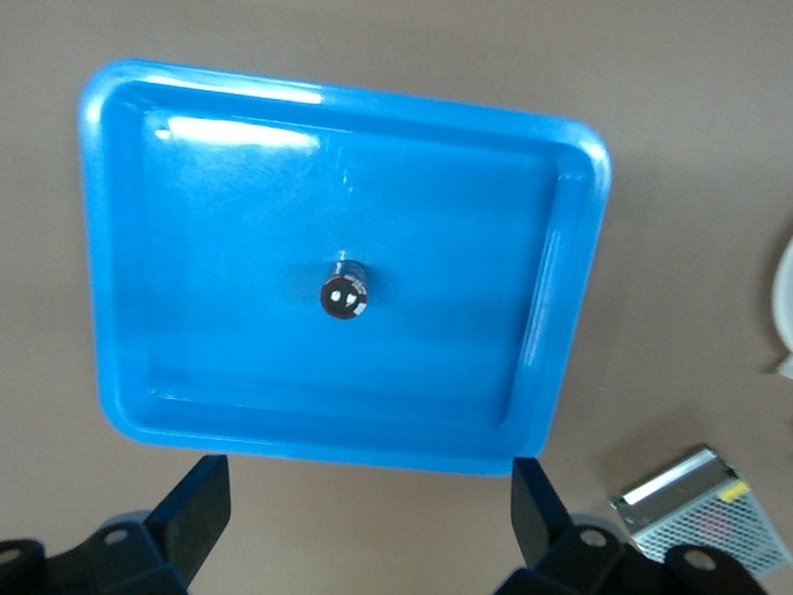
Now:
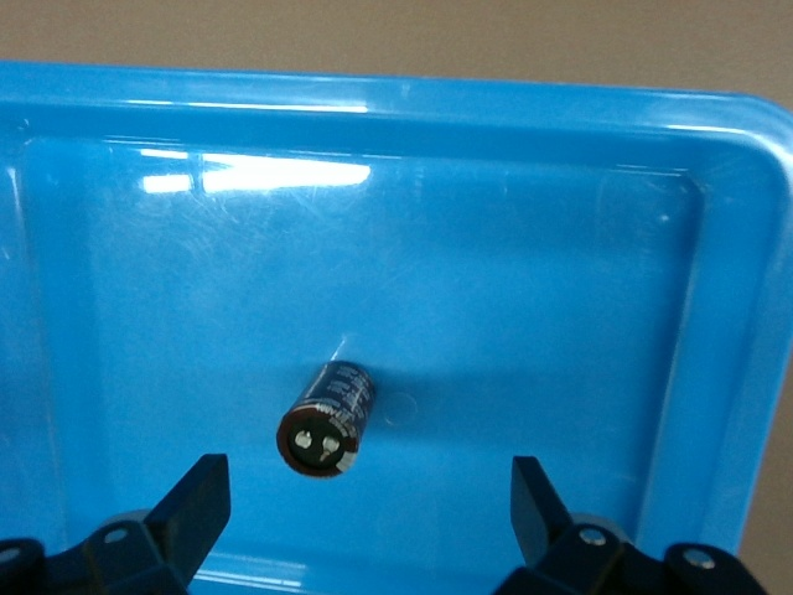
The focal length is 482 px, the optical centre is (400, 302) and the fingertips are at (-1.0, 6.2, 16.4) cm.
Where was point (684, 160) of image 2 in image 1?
[549, 152]
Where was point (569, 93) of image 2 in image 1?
[489, 112]
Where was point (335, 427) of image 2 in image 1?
[354, 288]
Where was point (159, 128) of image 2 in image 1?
[245, 108]
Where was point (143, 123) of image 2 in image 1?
[235, 105]
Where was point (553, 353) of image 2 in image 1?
[474, 259]
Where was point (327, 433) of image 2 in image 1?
[350, 292]
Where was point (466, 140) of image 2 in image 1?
[432, 131]
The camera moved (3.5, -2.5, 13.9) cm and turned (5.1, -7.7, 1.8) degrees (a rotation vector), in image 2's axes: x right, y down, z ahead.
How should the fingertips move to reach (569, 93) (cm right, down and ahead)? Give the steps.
Same point in image 1: (489, 112)
Lens distortion: small
Corrected for the turn = (489, 112) rotated by (-5.1, 7.7, -1.8) degrees = (549, 151)
Shift in y = 151 - 93 = 58 px
Pixels from centre = 151 - 302 = -151 px
Depth = (focal length · move down - pixels from centre · move ahead) / shift = (482 · (-2.5) - (-151) · 13.9) / 58 = (-1205 - (-2098.9)) / 58 = 893.9 / 58 = 15.4 cm
Right of the camera = (x - centre x) · depth / focal length = (569 - 400) · 15.4 / 482 = 5.4 cm
Down from the camera = (y - centre y) · depth / focal length = (93 - 302) · 15.4 / 482 = -6.7 cm
Offset = (right, down, depth) - fingertips = (5.4, -6.7, 15.4) - (-1.0, 6.2, 16.4) = (6.4, -12.9, -1.0) cm
Would closing now pinch that exact spot? no
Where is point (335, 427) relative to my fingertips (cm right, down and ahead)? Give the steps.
Same point in image 1: (354, 288)
Lens distortion: small
Corrected for the turn = (354, 288) rotated by (-5.1, 7.7, -1.8) degrees = (419, 331)
Shift in y = 331 - 427 = -96 px
Pixels from centre = 331 - 302 = 29 px
Depth = (focal length · move down - pixels from centre · move ahead) / shift = (482 · (-2.5) - 29 · 13.9) / (-96) = (-1205 - 403.1) / (-96) = -1608.1 / (-96) = 16.8 cm
Right of the camera = (x - centre x) · depth / focal length = (335 - 400) · 16.8 / 482 = -2.3 cm
Down from the camera = (y - centre y) · depth / focal length = (427 - 302) · 16.8 / 482 = 4.4 cm
Offset = (right, down, depth) - fingertips = (-2.3, 4.4, 16.8) - (-1.0, 6.2, 16.4) = (-1.3, -1.8, 0.4) cm
Would closing now pinch that exact spot? no
